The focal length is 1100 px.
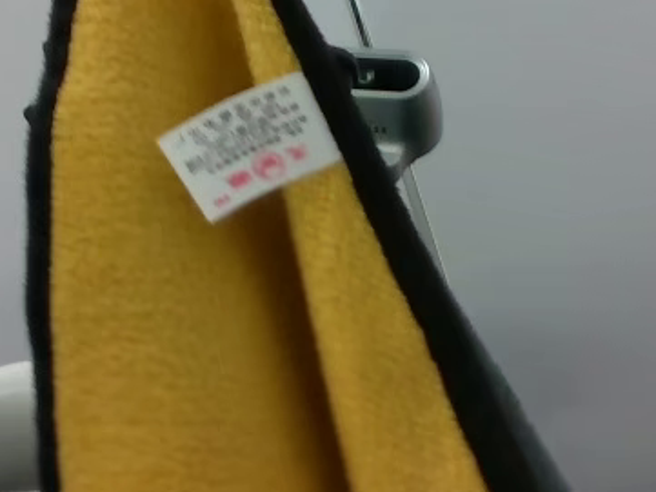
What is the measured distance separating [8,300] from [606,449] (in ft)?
1.345

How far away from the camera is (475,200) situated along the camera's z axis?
0.727 metres

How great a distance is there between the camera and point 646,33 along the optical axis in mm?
720

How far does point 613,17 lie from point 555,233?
0.147m

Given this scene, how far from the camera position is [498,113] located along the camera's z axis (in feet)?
2.381

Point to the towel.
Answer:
(189, 393)

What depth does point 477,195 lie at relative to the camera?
72.7 cm

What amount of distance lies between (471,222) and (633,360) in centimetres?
13.9

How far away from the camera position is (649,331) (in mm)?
722

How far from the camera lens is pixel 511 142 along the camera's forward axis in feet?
2.380

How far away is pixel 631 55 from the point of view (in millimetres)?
720

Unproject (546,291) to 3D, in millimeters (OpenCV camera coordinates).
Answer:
(144, 30, 725)

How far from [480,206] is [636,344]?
13.6cm

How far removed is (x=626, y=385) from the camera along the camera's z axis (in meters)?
0.723

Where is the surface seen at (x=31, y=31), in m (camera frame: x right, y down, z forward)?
(-0.199, -0.144, 0.746)
